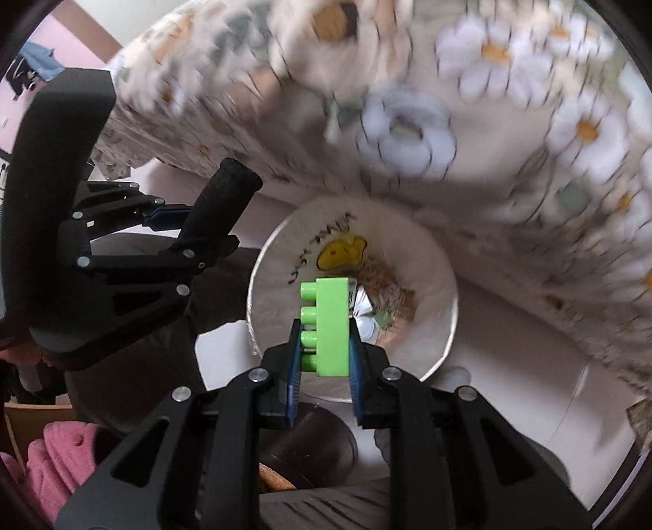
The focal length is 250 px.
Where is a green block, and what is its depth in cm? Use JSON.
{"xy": [329, 341], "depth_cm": 10.3}
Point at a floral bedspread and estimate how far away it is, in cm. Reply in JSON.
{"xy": [503, 118], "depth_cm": 6.8}
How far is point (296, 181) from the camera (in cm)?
31.3
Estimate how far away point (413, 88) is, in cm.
8.6
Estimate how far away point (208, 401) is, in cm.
6.8
